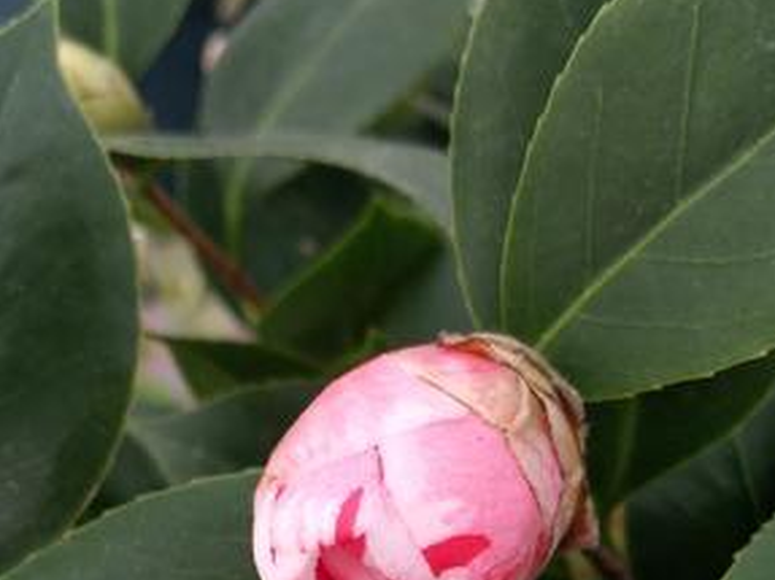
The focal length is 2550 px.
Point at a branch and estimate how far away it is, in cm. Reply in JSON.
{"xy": [203, 246], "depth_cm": 38.0}
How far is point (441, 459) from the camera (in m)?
0.240
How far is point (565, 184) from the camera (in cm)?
26.6
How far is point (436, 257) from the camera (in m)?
0.358
